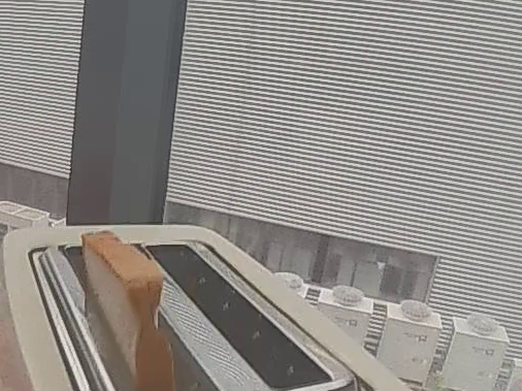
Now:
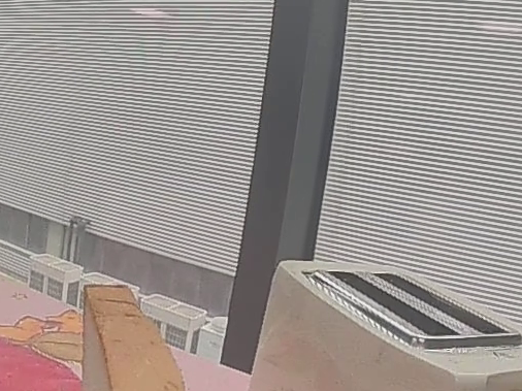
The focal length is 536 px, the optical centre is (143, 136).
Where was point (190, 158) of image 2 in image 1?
[25, 82]
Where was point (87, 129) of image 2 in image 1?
out of view
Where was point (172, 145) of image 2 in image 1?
[6, 68]
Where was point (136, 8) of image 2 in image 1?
out of view
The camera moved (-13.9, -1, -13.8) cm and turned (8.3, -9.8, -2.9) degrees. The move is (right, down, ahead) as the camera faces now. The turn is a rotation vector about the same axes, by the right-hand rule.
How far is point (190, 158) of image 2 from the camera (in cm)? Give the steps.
Same point in image 1: (25, 82)
Lens distortion: small
Corrected for the turn = (25, 82) rotated by (-8.3, 9.8, 2.9) degrees = (120, 157)
Disparity in x = 120 - 190 = -70 px
Pixels from centre = 120 - 143 = -23 px
Depth = (focal length * move right - pixels from centre * move ahead) / disparity = (536 * (-13.9) - (-23) * (-13.8)) / (-70) = (-7450.4 - 317.4) / (-70) = -7767.8 / (-70) = 111.0 cm
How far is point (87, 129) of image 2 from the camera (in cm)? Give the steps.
Same point in image 1: out of view, so can't triangulate
Estimated depth ≈ 125.0 cm
